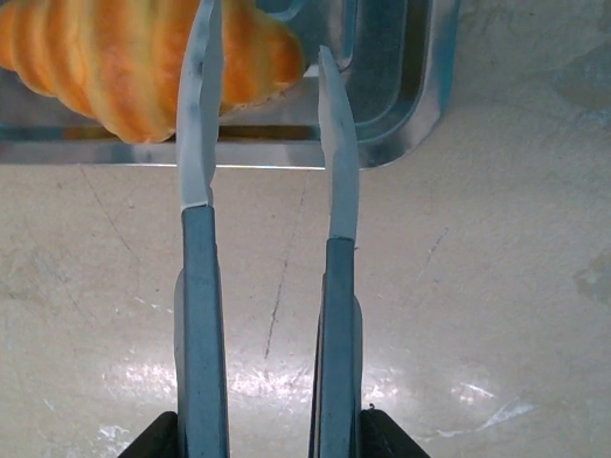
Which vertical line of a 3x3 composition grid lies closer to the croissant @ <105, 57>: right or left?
left
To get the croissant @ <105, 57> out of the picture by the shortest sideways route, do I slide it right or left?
left
